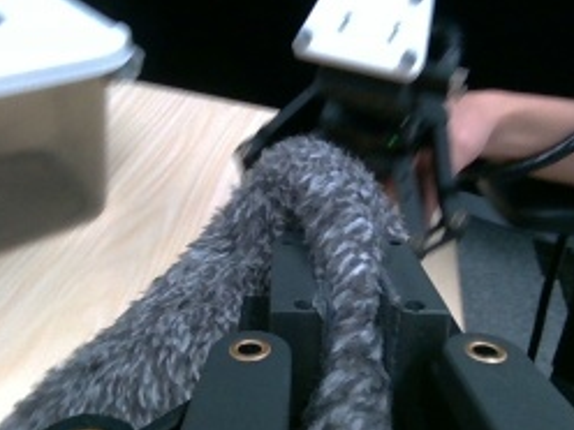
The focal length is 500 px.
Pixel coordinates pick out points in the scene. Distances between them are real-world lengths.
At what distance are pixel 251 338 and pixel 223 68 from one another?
665mm

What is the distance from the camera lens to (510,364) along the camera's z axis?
0.227ft

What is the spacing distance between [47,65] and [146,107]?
25.6cm

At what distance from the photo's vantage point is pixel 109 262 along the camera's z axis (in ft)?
1.138

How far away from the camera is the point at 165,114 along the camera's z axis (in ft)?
1.733

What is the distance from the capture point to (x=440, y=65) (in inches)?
9.61

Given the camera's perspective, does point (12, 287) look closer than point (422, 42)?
No

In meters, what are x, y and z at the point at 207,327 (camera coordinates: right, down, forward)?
(-0.017, 0.025, 0.109)

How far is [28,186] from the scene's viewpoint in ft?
1.290

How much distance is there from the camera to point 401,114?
243mm

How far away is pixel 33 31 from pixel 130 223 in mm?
143

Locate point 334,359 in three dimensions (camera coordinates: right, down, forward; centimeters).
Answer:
(0.8, 2.4, 8.3)

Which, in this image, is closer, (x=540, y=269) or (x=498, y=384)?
(x=498, y=384)

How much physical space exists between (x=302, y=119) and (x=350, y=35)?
57 millimetres

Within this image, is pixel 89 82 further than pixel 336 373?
Yes

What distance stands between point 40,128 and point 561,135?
1.282ft

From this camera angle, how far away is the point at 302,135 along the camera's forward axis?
0.861ft

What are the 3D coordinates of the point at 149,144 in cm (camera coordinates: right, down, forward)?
(-12.9, -6.6, 47.7)

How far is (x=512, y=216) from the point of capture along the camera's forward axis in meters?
0.382

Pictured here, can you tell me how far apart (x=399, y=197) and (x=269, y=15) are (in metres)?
0.494

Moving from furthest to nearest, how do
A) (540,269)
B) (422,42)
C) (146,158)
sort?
(540,269) → (146,158) → (422,42)

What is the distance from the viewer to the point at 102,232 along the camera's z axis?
370mm

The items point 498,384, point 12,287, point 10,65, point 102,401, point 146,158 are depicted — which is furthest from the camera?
point 146,158
